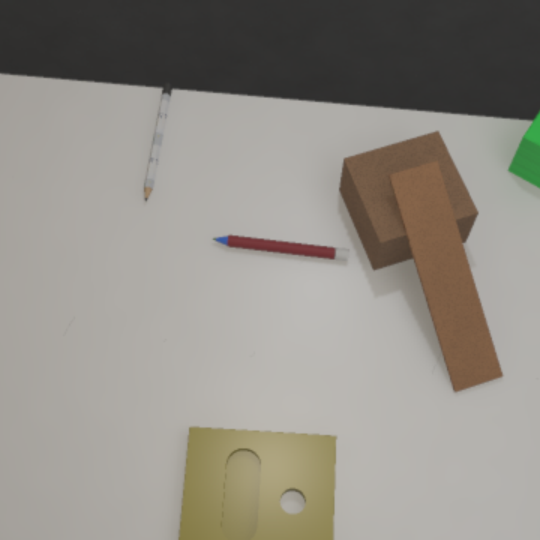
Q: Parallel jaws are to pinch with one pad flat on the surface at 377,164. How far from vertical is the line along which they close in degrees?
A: 0
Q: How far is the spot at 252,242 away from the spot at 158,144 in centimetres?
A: 14.7
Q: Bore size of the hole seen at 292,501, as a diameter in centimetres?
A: 2.2
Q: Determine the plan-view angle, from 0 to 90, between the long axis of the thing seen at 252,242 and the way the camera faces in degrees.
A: 84
